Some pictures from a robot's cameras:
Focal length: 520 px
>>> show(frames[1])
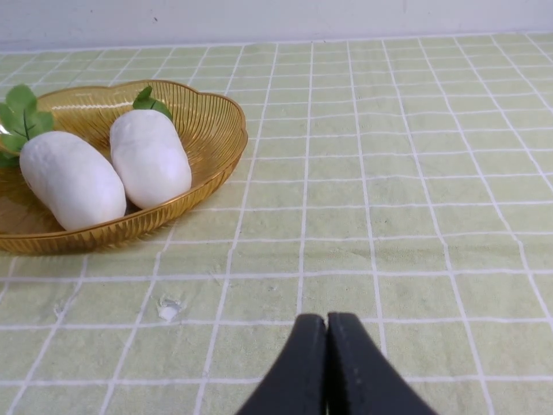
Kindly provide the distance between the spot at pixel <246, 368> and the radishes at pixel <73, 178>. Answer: approx 0.186 meters
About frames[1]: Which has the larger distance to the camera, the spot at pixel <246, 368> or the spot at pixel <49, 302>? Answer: The spot at pixel <49, 302> is deeper.
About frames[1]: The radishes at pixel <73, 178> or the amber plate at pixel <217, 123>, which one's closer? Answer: The radishes is closer.
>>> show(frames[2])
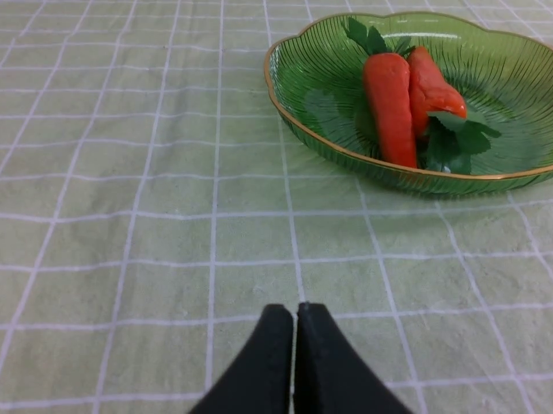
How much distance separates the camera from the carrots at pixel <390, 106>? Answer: 0.363 meters or so.
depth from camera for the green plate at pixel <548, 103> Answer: 0.410 meters or so.
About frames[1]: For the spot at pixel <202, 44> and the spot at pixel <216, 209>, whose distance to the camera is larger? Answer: I think the spot at pixel <202, 44>.
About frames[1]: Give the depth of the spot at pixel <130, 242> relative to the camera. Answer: Approximately 0.390 meters.
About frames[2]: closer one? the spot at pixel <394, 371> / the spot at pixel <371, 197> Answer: That's the spot at pixel <394, 371>.
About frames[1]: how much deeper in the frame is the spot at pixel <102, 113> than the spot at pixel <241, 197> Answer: Depth difference is 0.094 meters.
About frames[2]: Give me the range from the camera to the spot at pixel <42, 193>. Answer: Close to 0.326 meters.
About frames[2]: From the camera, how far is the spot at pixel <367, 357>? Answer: Its depth is about 0.248 meters.
